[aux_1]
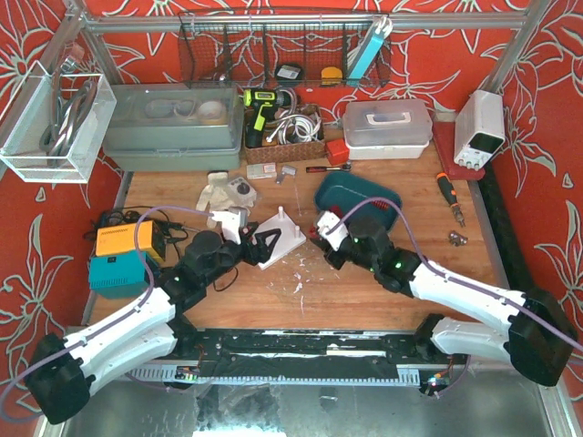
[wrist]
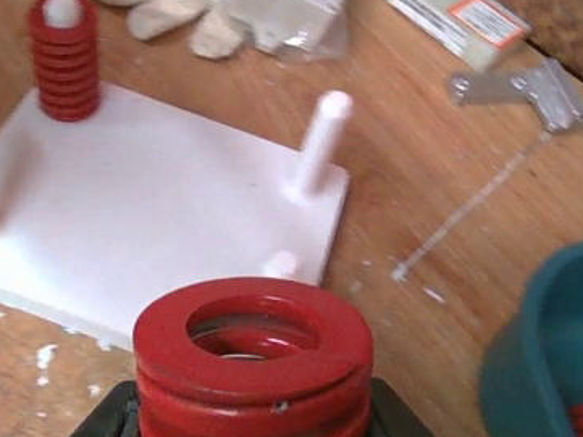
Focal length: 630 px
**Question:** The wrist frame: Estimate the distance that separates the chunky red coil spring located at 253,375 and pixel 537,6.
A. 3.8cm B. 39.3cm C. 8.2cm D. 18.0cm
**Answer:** B

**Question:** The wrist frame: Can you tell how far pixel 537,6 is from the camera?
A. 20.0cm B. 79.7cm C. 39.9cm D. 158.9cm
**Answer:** C

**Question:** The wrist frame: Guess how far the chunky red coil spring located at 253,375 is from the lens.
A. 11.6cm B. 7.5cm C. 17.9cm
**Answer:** B

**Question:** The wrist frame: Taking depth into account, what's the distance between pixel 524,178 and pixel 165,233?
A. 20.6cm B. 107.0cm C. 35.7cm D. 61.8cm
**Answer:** A

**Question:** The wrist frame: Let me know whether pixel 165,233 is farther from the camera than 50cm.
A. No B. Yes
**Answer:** A

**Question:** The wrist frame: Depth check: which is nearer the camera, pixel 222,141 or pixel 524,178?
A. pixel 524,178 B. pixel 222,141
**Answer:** B

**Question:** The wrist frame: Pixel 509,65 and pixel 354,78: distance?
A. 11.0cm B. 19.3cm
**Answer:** A

